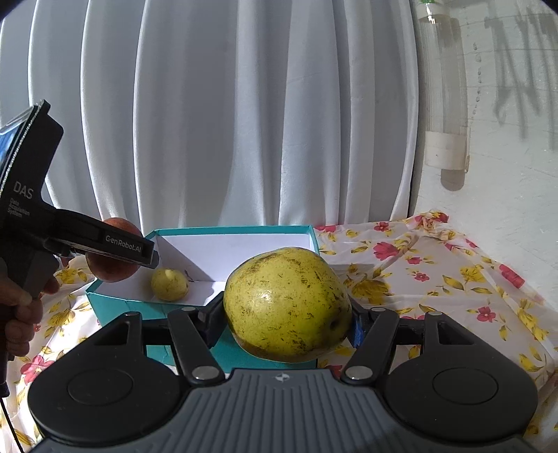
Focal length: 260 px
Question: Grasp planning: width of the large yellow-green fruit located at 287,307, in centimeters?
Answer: 5.0

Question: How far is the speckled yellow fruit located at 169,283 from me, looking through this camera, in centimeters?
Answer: 39.1

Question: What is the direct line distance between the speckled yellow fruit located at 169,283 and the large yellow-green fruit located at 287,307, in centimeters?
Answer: 35.5

